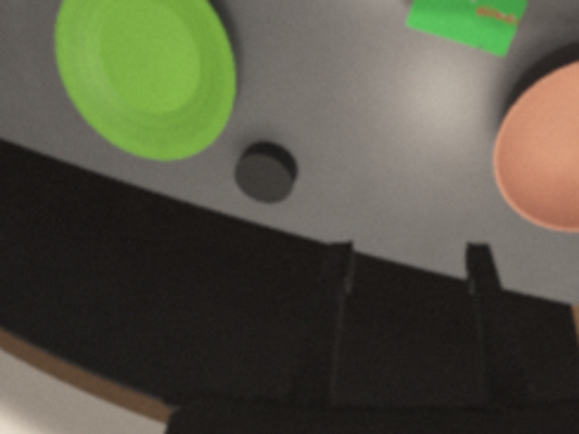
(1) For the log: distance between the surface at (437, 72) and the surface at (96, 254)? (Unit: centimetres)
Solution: 61.1 cm.
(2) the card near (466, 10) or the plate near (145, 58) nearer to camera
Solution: The card.
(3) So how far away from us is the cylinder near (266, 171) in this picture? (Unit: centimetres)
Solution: 43.8 cm.
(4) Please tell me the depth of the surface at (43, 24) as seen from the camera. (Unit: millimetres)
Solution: 415 mm.
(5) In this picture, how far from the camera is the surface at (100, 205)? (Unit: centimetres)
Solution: 78.2 cm.
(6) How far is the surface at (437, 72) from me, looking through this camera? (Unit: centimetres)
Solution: 34.3 cm.
